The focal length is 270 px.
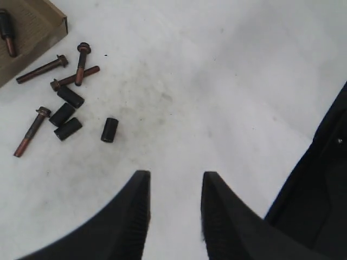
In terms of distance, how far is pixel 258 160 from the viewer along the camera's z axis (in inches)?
17.41

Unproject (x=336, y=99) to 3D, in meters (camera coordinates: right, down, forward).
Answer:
(0.313, -0.037, 0.523)

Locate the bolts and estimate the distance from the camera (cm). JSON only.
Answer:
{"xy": [43, 70], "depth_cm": 38.6}

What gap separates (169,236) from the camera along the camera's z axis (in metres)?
0.374

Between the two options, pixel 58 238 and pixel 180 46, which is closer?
pixel 58 238

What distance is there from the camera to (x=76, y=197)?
35.8cm

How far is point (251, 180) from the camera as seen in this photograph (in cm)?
42.8

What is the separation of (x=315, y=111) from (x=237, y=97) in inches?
6.14

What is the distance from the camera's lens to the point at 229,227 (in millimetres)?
76

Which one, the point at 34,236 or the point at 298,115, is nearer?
the point at 34,236

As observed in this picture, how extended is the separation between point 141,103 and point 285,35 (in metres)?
0.330

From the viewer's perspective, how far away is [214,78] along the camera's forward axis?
0.468 metres

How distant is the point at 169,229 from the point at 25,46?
33.7cm

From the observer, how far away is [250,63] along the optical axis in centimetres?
49.6

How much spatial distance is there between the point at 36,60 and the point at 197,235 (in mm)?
344

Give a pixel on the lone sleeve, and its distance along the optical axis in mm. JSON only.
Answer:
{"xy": [109, 130], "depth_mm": 378}

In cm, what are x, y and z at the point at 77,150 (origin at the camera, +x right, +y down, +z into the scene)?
(-13.4, 4.5, 37.5)

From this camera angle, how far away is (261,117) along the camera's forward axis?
1.534 feet
